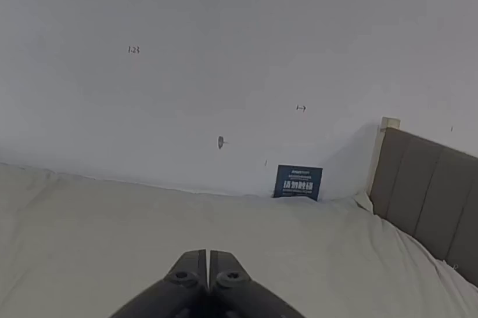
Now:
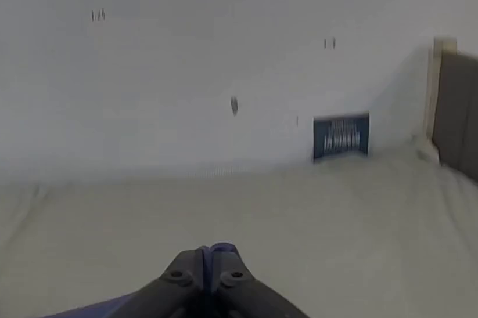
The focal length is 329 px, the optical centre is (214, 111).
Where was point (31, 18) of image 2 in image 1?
[77, 37]
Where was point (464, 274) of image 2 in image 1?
[374, 275]
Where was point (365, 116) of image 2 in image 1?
[318, 170]
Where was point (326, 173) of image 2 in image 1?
[283, 207]
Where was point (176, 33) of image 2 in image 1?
[189, 78]
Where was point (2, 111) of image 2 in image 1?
[31, 104]
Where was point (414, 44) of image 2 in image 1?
[366, 120]
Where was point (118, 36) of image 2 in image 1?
[144, 69]
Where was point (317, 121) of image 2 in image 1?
[281, 167]
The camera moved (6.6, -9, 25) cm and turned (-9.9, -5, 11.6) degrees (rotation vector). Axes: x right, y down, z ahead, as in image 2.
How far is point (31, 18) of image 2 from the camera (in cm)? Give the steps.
Same point in image 1: (77, 37)
Lens distortion: too large to triangulate
Depth ~ 80.1 cm
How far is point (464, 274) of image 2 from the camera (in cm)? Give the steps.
Same point in image 1: (374, 275)
Lens distortion: too large to triangulate
Depth ~ 39.1 cm
